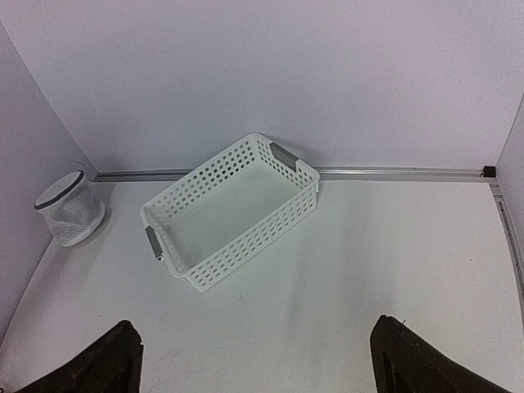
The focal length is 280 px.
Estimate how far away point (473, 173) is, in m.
0.49
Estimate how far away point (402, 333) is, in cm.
7.8
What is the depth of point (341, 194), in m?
0.54
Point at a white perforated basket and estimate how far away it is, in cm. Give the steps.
Location: (246, 246)
Opposite edges: (158, 259), (300, 159)
Span in pixels = sqrt((300 - 158)^2 + (259 - 159)^2) = 174 px
True span: about 30.5 cm
Distance = focal length * true span / span in pixels = 280 * 30.5 / 174 = 49.1 cm
